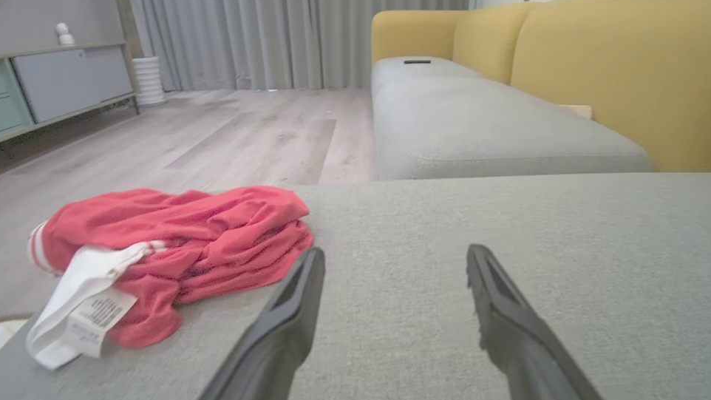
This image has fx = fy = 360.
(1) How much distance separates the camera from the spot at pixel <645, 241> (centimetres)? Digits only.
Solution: 31.3
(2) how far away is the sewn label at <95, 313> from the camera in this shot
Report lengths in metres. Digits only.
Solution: 0.249
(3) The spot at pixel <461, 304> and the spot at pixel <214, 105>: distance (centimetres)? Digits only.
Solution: 329.7
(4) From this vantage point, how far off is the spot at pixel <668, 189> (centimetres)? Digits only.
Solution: 42.2
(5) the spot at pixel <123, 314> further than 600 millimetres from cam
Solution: Nope
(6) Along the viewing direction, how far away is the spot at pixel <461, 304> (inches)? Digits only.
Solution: 10.4
